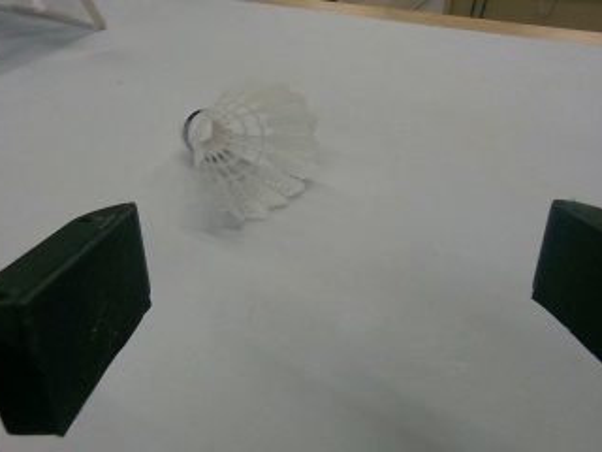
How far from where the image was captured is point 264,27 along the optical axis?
0.386m

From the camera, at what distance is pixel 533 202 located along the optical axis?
19.2cm

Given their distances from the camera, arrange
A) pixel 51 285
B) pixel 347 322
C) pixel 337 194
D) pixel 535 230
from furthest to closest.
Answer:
pixel 337 194, pixel 535 230, pixel 347 322, pixel 51 285

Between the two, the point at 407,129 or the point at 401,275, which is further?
the point at 407,129

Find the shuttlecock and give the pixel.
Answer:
[251,149]

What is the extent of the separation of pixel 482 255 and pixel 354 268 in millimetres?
55

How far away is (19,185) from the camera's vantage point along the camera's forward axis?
0.229 m

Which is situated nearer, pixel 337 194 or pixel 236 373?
pixel 236 373

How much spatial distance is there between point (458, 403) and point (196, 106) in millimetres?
241

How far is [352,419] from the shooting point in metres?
0.128

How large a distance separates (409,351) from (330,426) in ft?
0.124

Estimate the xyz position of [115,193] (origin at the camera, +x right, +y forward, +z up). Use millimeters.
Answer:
(-98, 219, 17)

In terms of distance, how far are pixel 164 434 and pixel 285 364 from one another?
0.043m

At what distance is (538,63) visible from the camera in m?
0.298

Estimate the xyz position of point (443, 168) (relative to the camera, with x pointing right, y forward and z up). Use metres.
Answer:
(0.076, 0.215, 0.030)

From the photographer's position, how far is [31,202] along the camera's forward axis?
0.218 m

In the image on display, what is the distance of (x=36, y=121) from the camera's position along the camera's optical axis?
0.280m

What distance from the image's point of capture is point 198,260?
0.593 ft
